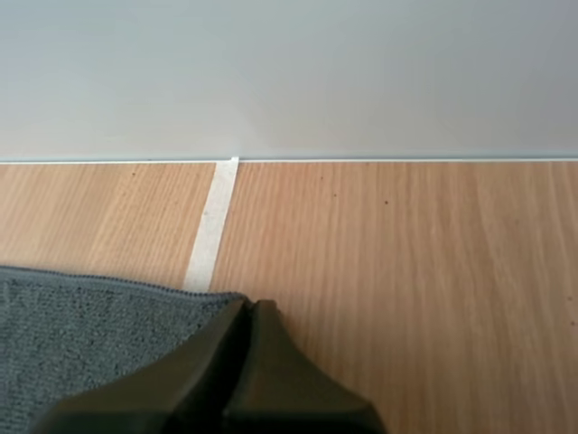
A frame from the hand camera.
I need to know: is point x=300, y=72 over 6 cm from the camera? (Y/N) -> Y
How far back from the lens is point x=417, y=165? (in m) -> 0.139 m
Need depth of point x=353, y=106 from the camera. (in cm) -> 12.4 cm
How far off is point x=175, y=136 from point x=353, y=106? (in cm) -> 8.0 cm
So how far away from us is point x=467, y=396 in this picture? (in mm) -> 105 mm
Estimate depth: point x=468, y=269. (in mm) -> 119 mm
